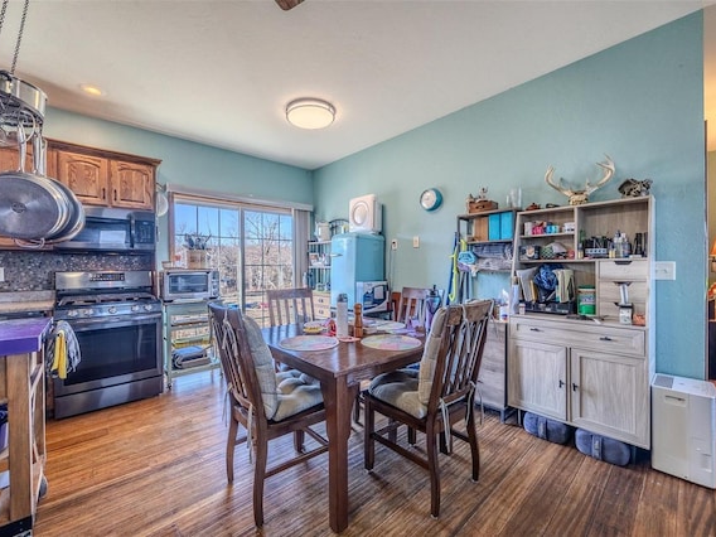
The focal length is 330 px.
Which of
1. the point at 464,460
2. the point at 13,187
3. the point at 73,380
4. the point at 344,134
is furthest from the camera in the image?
the point at 344,134

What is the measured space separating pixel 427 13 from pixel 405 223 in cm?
219

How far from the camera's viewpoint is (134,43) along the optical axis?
2.24m

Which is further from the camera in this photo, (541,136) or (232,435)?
(541,136)

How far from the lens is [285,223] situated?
5013 mm

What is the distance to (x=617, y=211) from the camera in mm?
2532

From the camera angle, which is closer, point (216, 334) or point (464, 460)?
point (216, 334)

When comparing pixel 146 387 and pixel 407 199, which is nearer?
pixel 146 387

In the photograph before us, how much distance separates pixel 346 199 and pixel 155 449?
11.8 feet

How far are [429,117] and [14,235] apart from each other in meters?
3.51

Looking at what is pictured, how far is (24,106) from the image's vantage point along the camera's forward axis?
1.41m

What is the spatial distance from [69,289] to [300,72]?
9.36 feet

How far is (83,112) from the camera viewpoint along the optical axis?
3217mm

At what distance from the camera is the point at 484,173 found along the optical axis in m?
3.28

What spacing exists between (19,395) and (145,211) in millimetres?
2648

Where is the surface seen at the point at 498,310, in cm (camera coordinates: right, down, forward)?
(120, 36, 290)

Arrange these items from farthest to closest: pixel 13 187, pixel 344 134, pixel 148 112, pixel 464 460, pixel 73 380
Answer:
pixel 344 134 > pixel 148 112 > pixel 73 380 > pixel 464 460 > pixel 13 187

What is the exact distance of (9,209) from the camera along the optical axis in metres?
1.51

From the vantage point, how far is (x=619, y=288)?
2338mm

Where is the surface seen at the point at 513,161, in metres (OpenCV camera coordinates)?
(1.42, -0.98, 3.09)

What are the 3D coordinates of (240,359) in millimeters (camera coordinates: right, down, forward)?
(-585, 450, 1596)

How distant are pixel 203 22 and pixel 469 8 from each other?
169cm

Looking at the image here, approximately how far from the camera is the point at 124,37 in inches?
85.7
